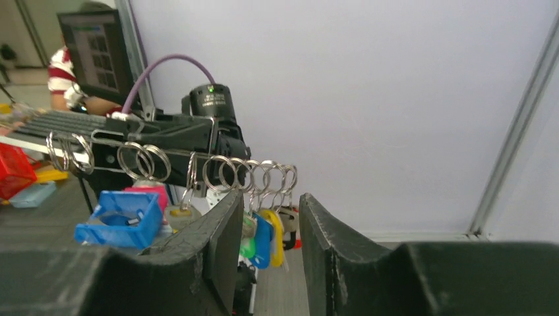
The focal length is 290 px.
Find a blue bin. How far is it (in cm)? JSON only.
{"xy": [126, 205], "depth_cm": 98.1}
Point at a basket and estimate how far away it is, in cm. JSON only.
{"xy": [18, 177], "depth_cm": 247.7}
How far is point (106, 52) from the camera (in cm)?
62.3
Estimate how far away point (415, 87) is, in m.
0.75
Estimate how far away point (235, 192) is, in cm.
13.7
